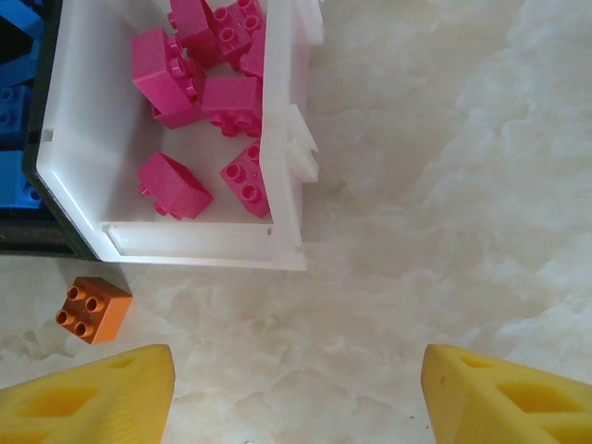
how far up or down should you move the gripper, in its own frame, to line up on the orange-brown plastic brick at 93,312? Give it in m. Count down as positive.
0.067
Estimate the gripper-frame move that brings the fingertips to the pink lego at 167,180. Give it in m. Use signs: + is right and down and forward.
[-0.072, -0.007, 0.125]
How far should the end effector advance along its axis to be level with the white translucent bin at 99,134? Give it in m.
0.125
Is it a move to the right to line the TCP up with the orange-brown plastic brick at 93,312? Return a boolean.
False
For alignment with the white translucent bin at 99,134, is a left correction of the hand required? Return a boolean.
True
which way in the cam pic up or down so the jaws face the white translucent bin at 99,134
up
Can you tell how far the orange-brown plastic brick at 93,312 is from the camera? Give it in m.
0.215
